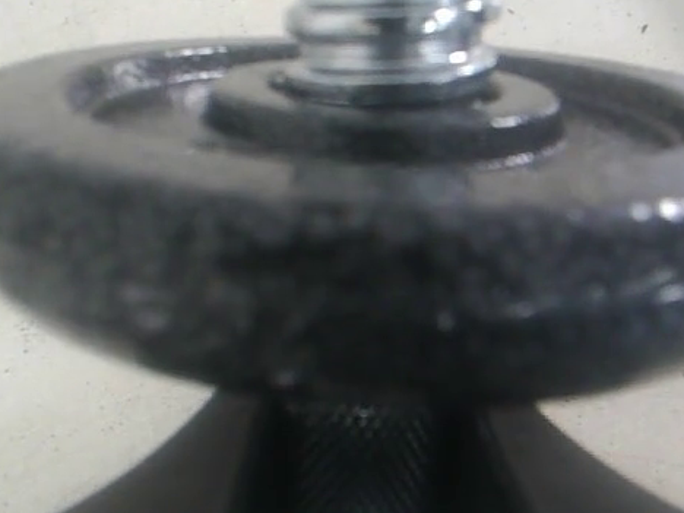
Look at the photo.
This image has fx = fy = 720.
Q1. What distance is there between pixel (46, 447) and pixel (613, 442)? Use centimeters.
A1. Best guess: 18.0 centimeters.

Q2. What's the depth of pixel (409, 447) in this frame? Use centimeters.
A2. I'd estimate 9.7 centimeters.

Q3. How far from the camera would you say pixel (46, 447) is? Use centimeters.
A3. Roughly 22.7 centimeters.

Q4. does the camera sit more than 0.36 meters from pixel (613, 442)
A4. no

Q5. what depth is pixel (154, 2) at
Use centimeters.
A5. Roughly 26.6 centimeters.

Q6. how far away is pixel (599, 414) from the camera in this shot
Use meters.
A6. I'd say 0.239 meters.

